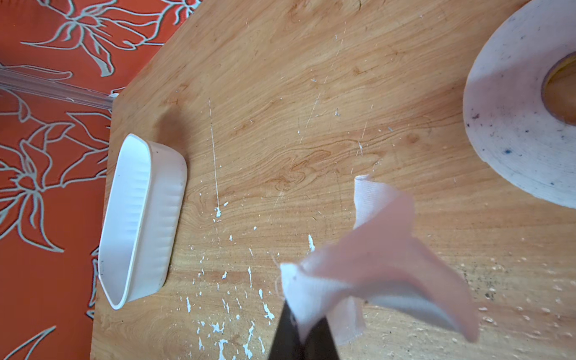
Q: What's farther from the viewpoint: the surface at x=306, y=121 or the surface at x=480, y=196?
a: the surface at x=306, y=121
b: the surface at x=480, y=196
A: a
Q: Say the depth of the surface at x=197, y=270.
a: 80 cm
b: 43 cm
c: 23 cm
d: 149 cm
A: b
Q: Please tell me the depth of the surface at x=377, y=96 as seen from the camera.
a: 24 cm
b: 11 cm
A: a
